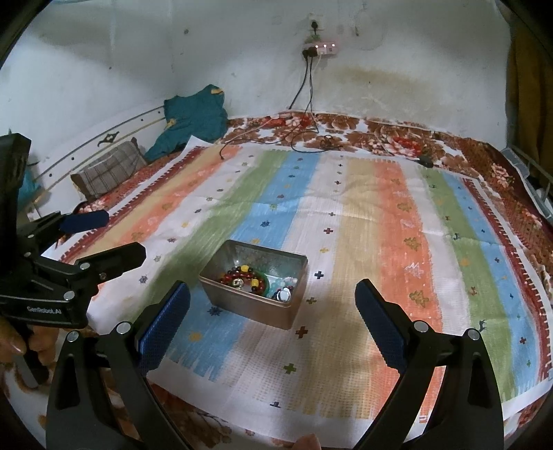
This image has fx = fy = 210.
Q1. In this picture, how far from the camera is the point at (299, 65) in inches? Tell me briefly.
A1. The point at (299, 65) sits 34.1 inches from the camera.

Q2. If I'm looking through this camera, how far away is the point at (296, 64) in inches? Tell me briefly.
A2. The point at (296, 64) is at a depth of 34.0 inches.

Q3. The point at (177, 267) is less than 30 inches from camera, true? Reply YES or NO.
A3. YES

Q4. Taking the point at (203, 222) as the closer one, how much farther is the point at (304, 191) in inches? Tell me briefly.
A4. The point at (304, 191) sits deeper in the scene than the point at (203, 222), by 3.0 inches.

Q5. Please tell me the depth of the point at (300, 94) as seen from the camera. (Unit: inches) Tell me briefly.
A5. The camera sees the point at (300, 94) at a depth of 38.1 inches.

